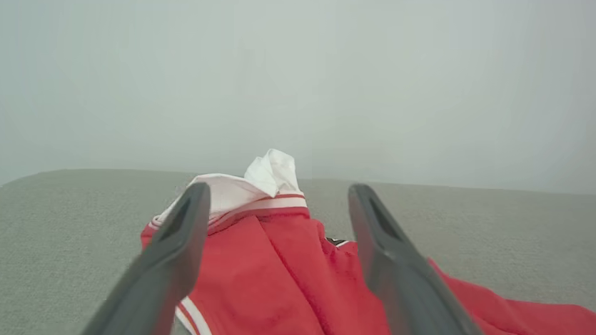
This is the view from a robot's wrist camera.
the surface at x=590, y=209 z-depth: 49.8 cm
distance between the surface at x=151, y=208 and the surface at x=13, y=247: 13.4 cm
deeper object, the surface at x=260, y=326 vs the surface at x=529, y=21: the surface at x=529, y=21
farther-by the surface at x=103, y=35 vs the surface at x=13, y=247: 24.7 cm
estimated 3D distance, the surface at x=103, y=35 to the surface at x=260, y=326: 53.8 cm
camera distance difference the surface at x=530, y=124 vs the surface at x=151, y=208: 31.3 cm
